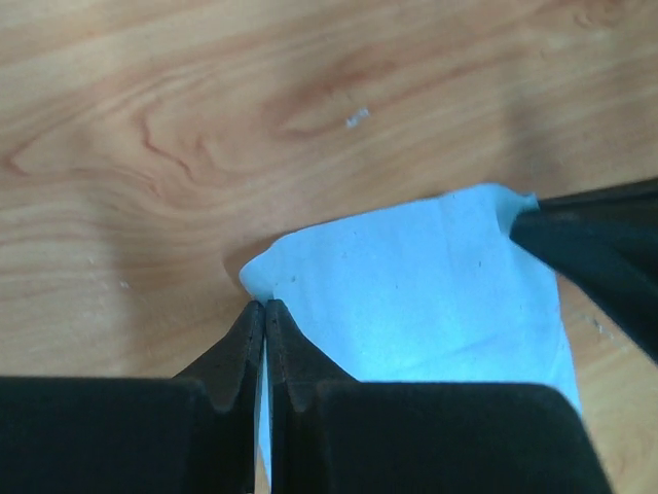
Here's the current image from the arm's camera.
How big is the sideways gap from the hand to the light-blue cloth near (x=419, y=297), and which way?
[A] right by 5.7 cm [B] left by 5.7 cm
A
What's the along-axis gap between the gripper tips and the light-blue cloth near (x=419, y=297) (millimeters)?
12 mm
